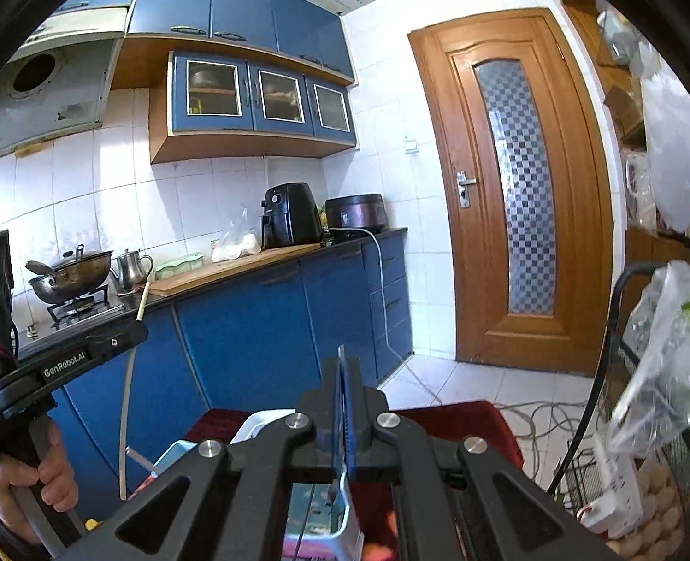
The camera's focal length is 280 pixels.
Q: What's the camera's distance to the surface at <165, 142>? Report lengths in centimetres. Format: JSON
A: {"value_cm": 80.0}
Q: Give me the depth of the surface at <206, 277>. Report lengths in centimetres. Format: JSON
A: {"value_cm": 69.4}
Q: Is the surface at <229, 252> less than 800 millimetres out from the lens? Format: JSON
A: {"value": false}
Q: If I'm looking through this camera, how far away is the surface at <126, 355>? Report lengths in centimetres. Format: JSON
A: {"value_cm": 53.1}
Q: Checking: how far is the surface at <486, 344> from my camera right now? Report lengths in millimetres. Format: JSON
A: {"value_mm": 1371}
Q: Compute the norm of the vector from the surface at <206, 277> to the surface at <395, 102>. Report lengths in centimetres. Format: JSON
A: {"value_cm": 135.3}
